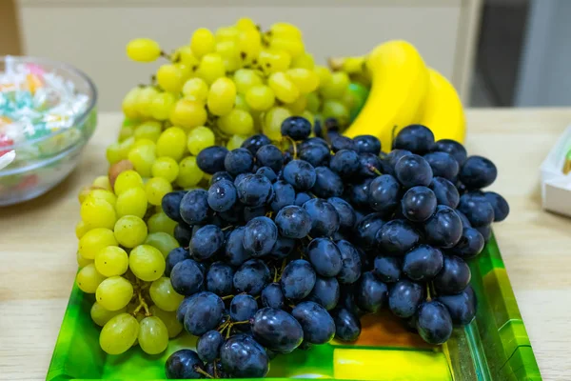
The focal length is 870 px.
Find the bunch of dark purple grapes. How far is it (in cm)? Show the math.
Location: (324, 243)
Endpoints: (173, 286), (502, 197)
Size in the image = sqrt((502 - 173)^2 + (286 - 197)^2) = 341 px
Real size ≈ 17.9 cm
Distance = focal length * real size / size in the image = 870 * 17.9 / 341 = 45.7 cm
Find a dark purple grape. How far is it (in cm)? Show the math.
Location: (277, 330)
Endpoints: (253, 317), (301, 343)
Size in the image = sqrt((301 - 253)^2 + (343 - 317)^2) = 55 px
Real size ≈ 2.6 cm
Distance = focal length * real size / size in the image = 870 * 2.6 / 55 = 41.1 cm
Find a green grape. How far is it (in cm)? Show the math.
Location: (119, 333)
Endpoints: (104, 350), (133, 317)
Size in the image = sqrt((133 - 104)^2 + (350 - 317)^2) = 44 px
Real size ≈ 2.3 cm
Distance = focal length * real size / size in the image = 870 * 2.3 / 44 = 45.5 cm
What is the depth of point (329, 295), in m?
0.447
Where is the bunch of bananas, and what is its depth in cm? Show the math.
Location: (402, 94)
Endpoints: (331, 59), (464, 127)
Size in the image = sqrt((464 - 331)^2 + (127 - 59)^2) = 149 px
Real size ≈ 10.1 cm
Distance = focal length * real size / size in the image = 870 * 10.1 / 149 = 59.0 cm
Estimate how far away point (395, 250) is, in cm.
45.6
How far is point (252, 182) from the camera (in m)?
0.453
